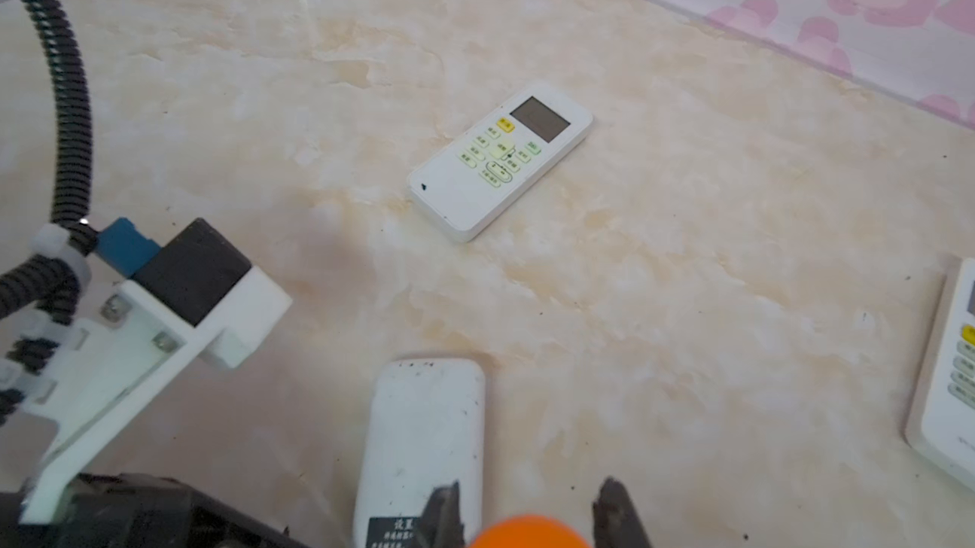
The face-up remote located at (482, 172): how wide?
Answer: 0.056 meters
